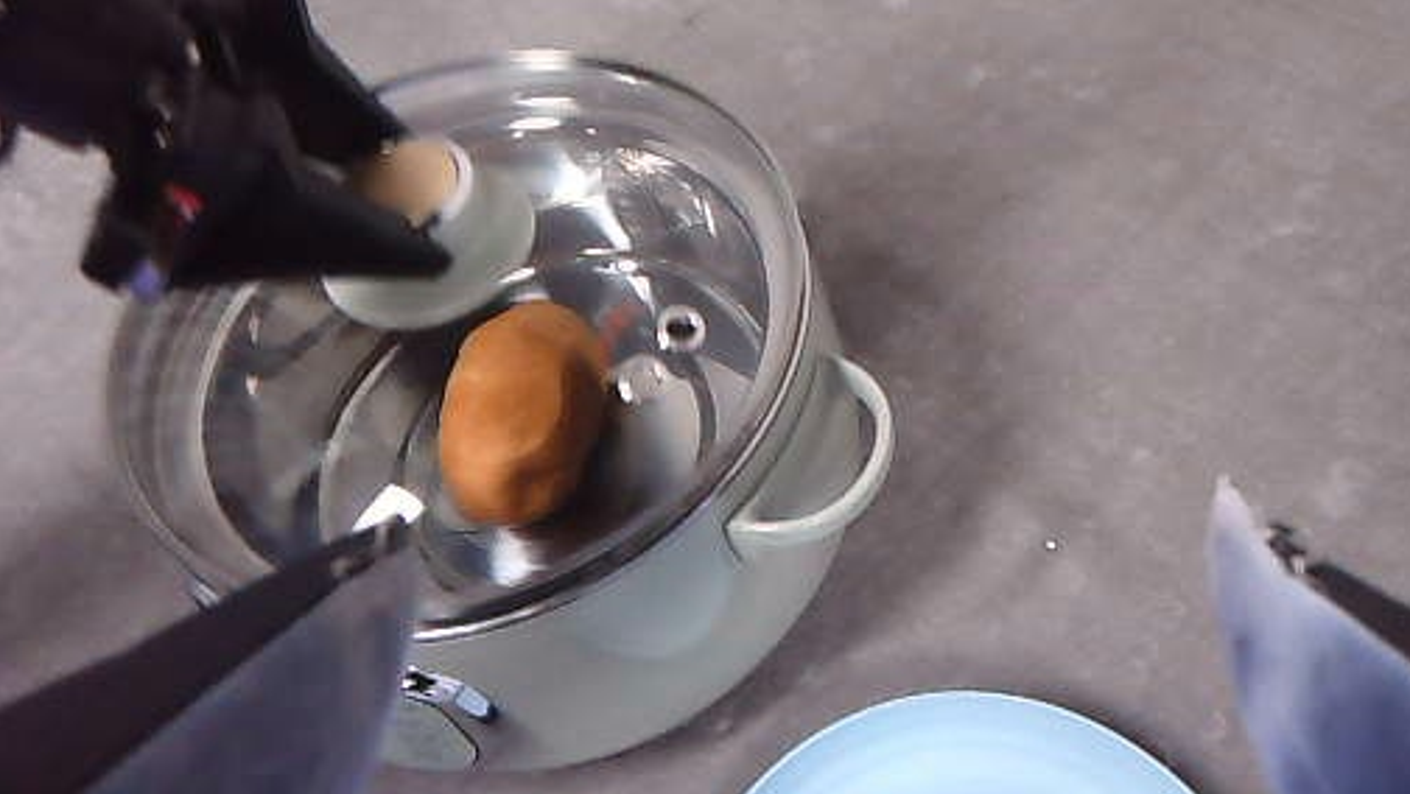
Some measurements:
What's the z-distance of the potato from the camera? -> The potato has a depth from the camera of 45.8 cm.
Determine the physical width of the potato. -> The physical width of the potato comes out to 6.1 cm.
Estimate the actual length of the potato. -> Tip to tip, the potato measures about 8.7 cm.
